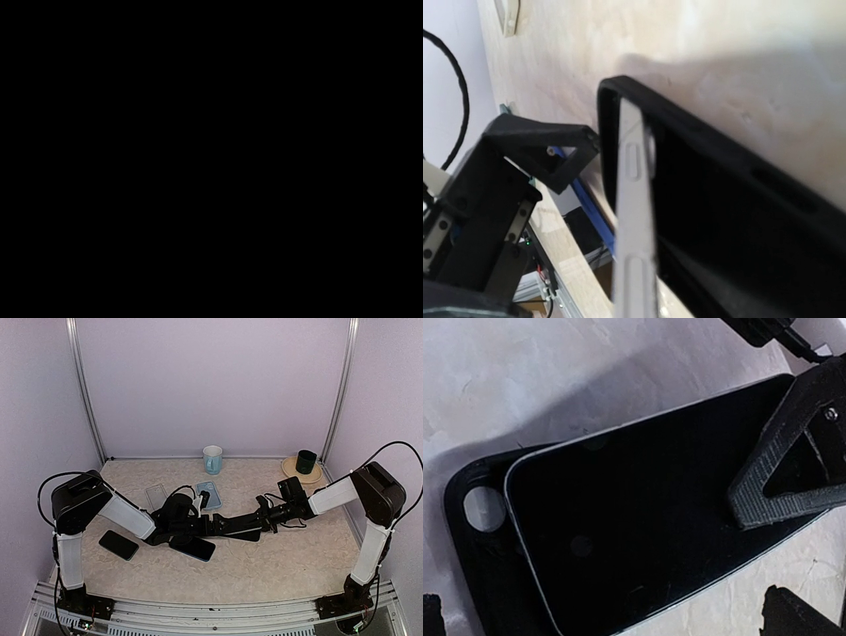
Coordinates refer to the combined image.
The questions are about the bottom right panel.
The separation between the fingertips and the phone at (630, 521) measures 41 millimeters.
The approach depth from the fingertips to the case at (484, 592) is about 13 millimeters.
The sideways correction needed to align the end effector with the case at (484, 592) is 38 millimeters to the left.
